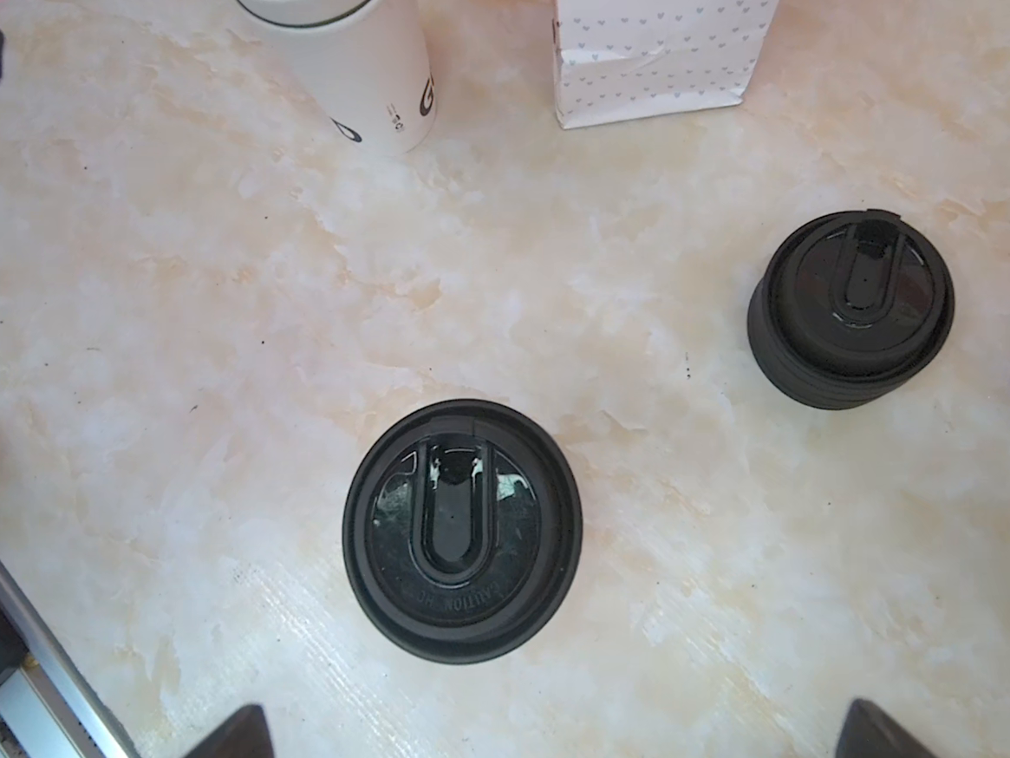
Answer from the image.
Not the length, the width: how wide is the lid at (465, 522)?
8.4 centimetres

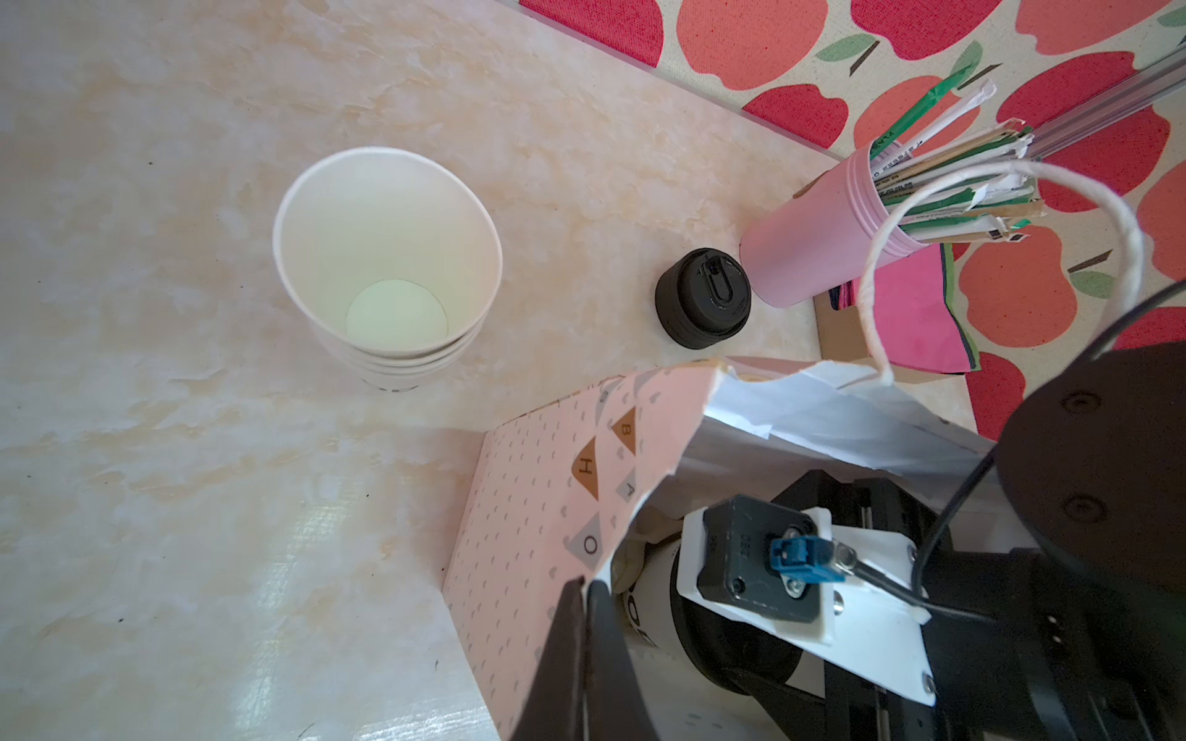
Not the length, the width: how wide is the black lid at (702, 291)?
9.2 centimetres

